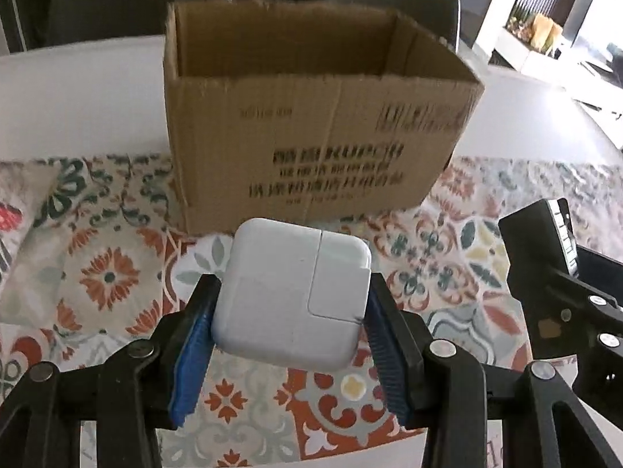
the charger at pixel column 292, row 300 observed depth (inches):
3.9
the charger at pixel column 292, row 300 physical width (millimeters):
43
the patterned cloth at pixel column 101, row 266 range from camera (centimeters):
26.5
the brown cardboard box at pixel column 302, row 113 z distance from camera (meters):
0.214
